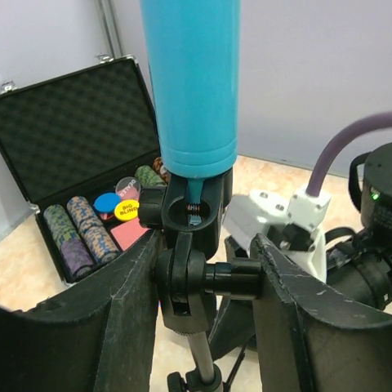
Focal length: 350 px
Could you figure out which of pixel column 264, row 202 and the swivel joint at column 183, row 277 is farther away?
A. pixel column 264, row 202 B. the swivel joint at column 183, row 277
A. pixel column 264, row 202

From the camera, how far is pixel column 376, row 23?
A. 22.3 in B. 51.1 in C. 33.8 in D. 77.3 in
A. 22.3 in

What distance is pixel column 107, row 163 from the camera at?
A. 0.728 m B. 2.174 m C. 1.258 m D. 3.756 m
A. 0.728 m

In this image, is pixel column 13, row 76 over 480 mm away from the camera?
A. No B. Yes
B. Yes

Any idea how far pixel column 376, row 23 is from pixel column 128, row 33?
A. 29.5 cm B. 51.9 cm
B. 51.9 cm

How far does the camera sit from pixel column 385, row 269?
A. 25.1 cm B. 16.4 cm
A. 25.1 cm

